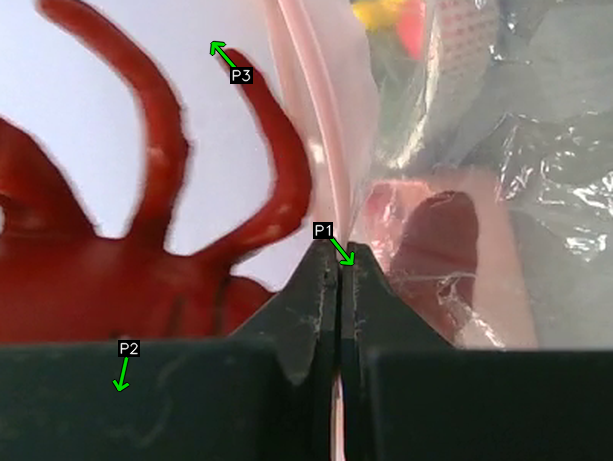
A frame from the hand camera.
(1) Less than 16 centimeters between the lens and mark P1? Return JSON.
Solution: {"answer": true}
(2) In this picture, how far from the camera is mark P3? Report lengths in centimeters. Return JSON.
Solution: {"answer_cm": 73.3}
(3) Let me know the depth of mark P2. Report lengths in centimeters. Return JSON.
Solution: {"answer_cm": 3.5}
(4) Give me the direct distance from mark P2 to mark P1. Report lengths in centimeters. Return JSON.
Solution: {"answer_cm": 9.1}
